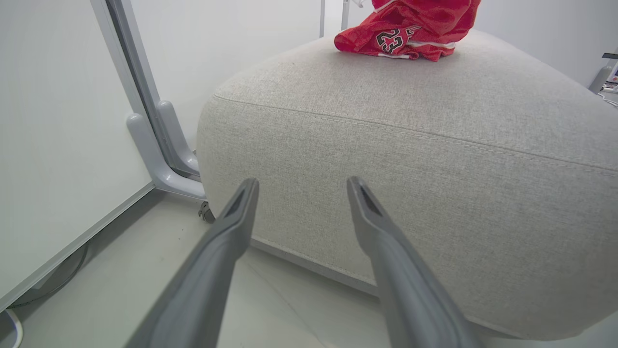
I need to know which of the grey frame leg @ 160,144 and the spot at pixel 420,230 is farther from the camera.
Answer:
grey frame leg @ 160,144
I want the one farther from the camera, the spot at pixel 72,36 or the spot at pixel 296,26.
Answer:
spot at pixel 296,26
Farther one, the spot at pixel 237,324 or the spot at pixel 421,140?
Answer:
spot at pixel 237,324
At what distance from the camera does the spot at pixel 371,140 appear in cm? Digits only.
Answer:
23.6
What depth does the camera see the spot at pixel 59,166 at in cm? Digits only.
Answer:
37.9
